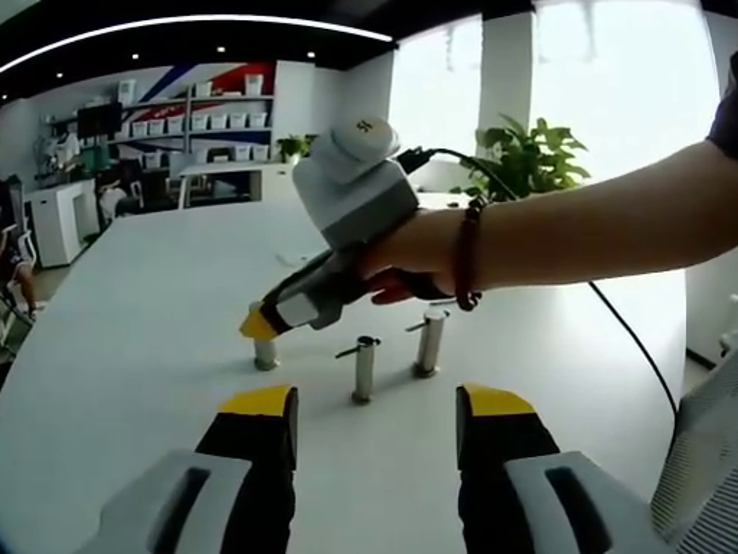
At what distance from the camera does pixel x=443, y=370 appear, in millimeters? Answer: 289
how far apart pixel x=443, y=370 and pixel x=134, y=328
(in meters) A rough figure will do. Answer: 0.36
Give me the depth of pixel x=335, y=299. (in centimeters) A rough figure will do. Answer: 21
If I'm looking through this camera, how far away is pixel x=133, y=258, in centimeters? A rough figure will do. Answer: 47
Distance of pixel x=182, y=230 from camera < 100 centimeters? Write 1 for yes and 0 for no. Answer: 1
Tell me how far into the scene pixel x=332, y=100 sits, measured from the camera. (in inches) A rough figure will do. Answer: 204
